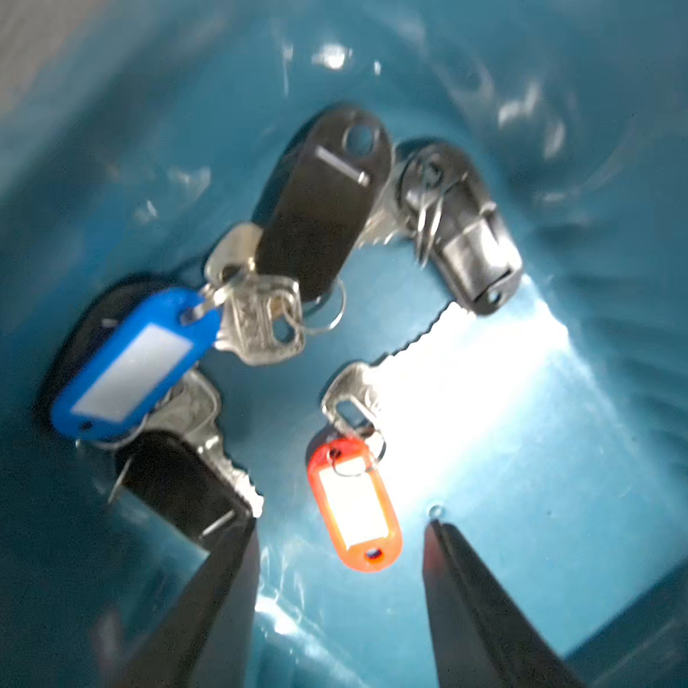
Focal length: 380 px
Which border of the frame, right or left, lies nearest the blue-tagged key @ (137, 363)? left
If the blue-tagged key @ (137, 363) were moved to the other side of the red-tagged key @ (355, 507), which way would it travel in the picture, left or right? right
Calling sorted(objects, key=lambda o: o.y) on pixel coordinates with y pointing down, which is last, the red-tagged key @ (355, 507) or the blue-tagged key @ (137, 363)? the red-tagged key
